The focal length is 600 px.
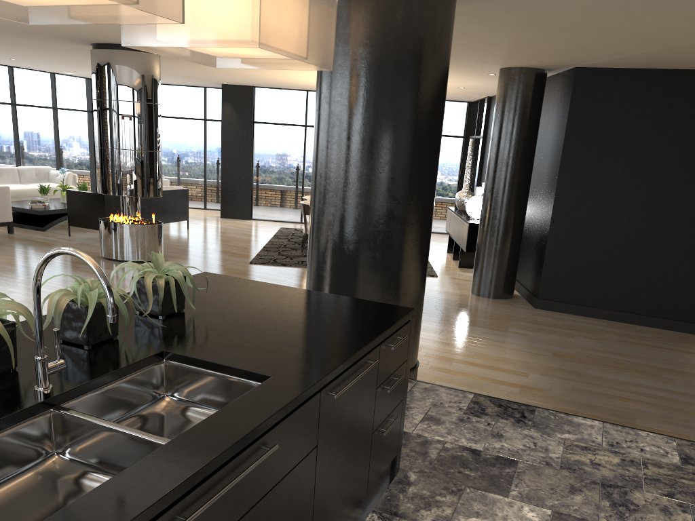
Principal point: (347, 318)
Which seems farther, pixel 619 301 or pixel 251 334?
pixel 619 301

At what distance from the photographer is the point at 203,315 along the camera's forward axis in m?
2.43

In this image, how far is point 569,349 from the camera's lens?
230 inches

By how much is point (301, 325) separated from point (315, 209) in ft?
5.56

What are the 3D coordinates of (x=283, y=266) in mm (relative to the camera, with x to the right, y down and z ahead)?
(-919, -730, 8584)

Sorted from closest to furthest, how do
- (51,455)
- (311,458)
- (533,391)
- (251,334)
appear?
(51,455), (311,458), (251,334), (533,391)

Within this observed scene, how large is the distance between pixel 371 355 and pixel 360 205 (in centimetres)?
174

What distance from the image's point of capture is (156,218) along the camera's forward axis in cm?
1034

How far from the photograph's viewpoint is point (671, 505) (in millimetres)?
2878

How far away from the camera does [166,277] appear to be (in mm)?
2343

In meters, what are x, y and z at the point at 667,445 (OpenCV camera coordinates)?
(1.86, 0.74, 3.49)

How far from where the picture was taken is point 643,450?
340cm

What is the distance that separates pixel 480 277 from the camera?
300 inches

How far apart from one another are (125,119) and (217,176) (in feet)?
21.3

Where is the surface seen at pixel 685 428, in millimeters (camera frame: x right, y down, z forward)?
(2405, 786, 4258)

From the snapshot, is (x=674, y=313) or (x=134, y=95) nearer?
(x=674, y=313)

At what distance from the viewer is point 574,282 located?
23.1ft

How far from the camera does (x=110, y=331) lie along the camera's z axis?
197cm

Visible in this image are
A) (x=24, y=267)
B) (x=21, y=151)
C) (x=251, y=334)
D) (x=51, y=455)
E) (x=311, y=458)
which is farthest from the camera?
(x=21, y=151)

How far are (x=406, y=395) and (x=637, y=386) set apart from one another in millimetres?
3014

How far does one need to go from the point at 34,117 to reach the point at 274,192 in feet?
16.7

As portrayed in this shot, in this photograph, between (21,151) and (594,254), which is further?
(21,151)

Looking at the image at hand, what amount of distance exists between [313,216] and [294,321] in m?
1.65
